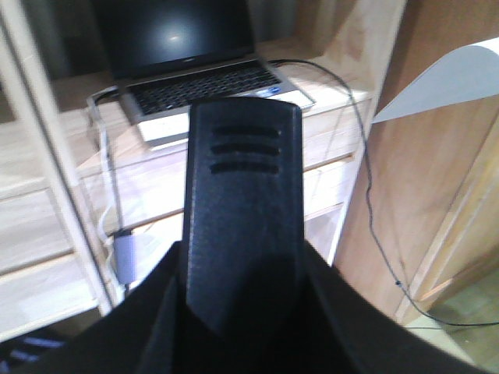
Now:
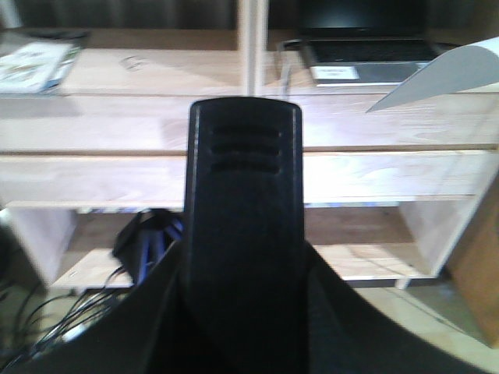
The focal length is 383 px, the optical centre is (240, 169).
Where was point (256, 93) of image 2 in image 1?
[70, 180]
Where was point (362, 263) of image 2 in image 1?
hidden
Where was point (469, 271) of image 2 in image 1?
[356, 267]
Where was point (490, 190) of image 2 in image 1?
[355, 192]
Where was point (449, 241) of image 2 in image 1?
[331, 247]
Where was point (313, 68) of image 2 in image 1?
[140, 126]
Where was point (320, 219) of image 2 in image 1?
hidden
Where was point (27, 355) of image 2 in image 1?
out of view
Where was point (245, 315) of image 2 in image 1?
moved
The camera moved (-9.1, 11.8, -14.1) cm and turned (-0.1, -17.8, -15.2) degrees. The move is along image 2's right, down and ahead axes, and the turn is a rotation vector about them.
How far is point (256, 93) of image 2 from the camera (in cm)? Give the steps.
In image 1: (70, 180)
Lens distortion: small
With the camera's turn undone = (70, 180) rotated by (0.1, 17.8, 15.2) degrees = (200, 152)
Parallax in y = 152 − 93 = 59 px
Pixels from centre = 152 − 169 = -17 px
Depth = (focal length × move down − pixels from centre × move ahead) / parallax = (383 × 11.8 − (-17) × (-14.1)) / 59 = (4519.4 − 239.7) / 59 = 4279.7 / 59 = 72.5 cm
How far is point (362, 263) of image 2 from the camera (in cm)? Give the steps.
In image 1: hidden, so can't triangulate
Depth by eye ≈ 123.9 cm
